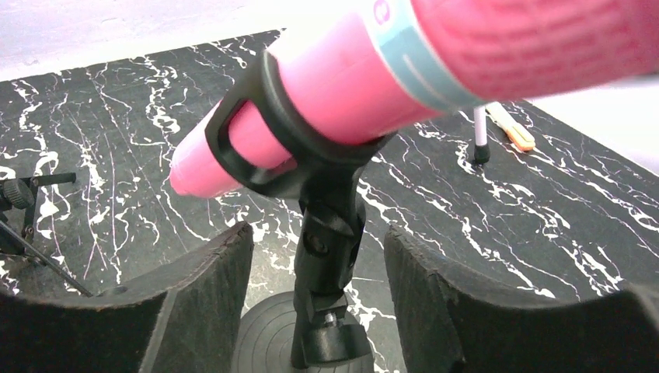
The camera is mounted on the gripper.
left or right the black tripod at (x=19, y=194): left
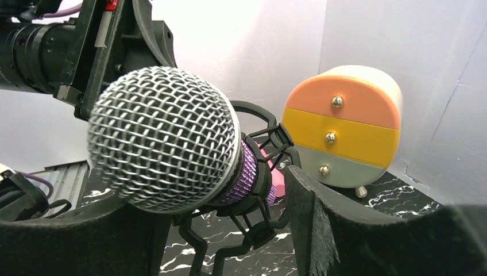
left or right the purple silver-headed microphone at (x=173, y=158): left
